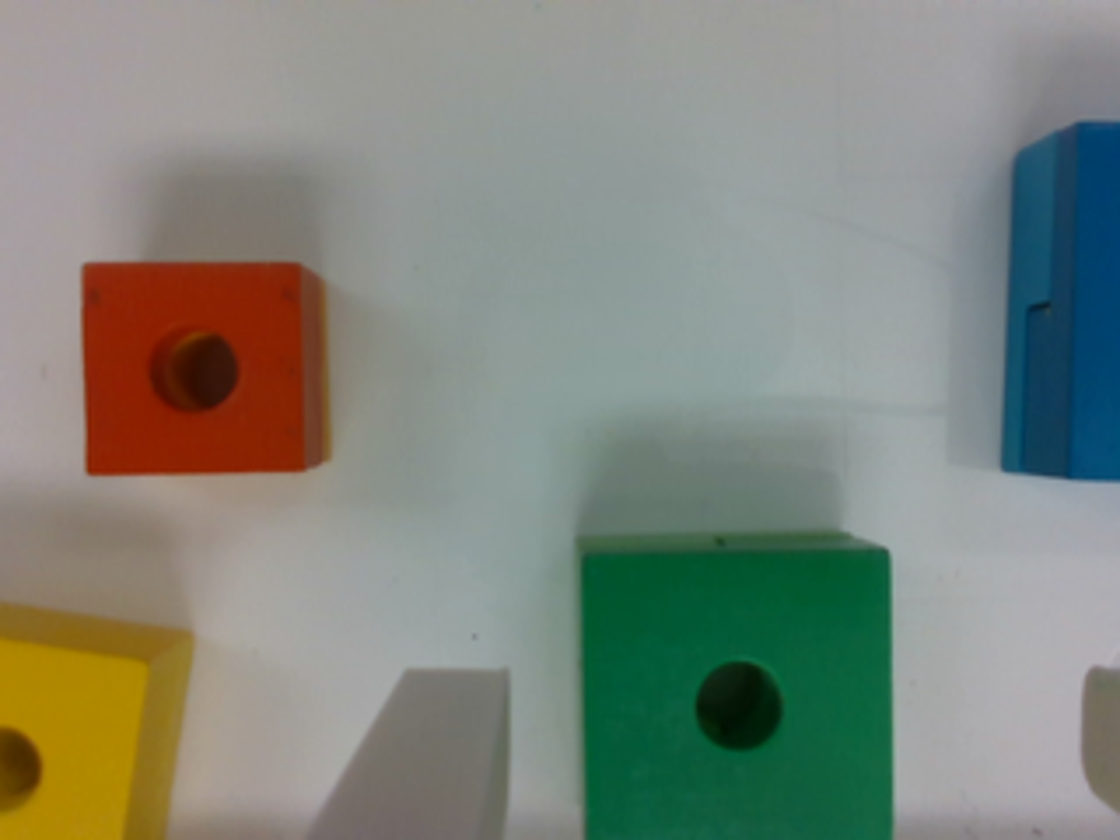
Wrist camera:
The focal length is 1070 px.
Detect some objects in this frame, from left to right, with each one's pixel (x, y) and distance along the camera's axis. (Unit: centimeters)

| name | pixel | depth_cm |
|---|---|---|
| yellow block | [89, 708] | 20.4 |
| red block | [187, 365] | 21.6 |
| green block | [736, 687] | 23.4 |
| blue block | [1062, 379] | 21.6 |

